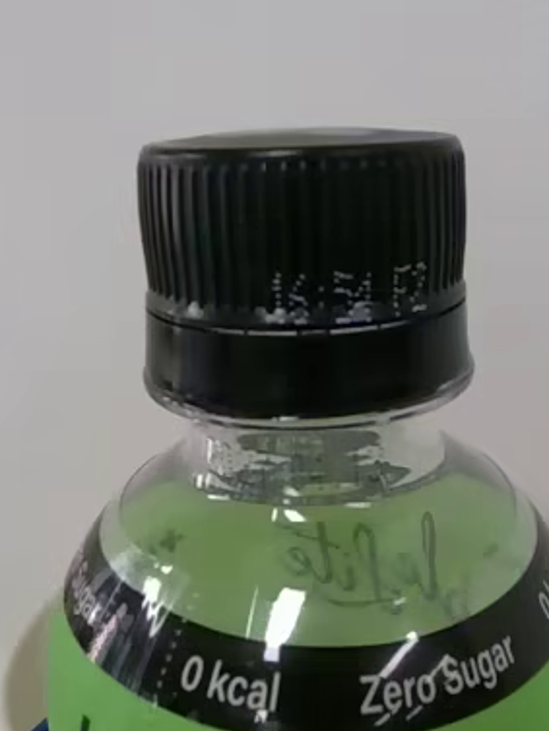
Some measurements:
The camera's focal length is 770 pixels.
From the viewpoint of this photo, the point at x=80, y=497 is 516 mm away.
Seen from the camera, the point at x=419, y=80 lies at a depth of 323 mm.
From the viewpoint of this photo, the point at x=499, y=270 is 335 mm away.
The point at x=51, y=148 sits 415 mm from the camera.
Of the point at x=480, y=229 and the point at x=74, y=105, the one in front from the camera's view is the point at x=480, y=229.
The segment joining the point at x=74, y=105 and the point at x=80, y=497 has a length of 249 mm.
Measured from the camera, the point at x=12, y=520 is 558 mm away.
